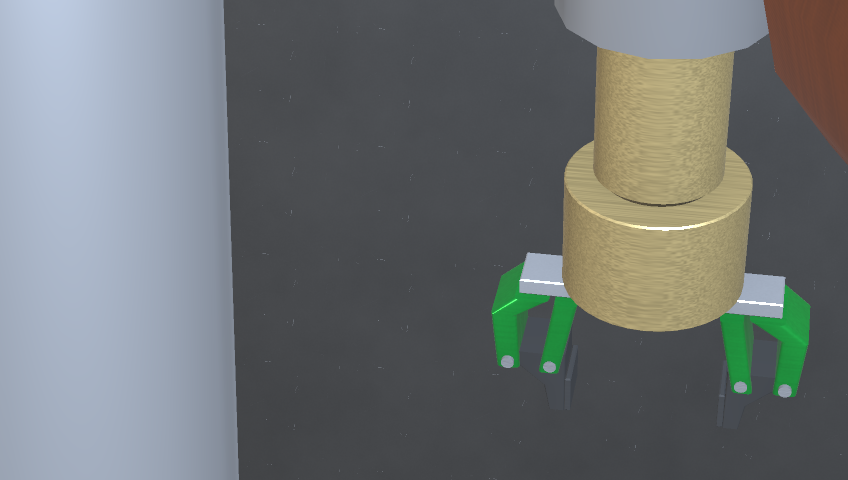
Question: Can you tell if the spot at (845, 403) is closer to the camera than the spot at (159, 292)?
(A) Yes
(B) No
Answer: B

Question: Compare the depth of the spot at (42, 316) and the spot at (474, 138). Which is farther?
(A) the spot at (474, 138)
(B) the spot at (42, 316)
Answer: A

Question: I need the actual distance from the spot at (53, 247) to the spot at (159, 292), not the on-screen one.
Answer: 0.9 inches.

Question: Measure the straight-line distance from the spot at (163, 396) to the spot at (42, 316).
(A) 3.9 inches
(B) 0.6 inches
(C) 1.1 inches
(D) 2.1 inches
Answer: C

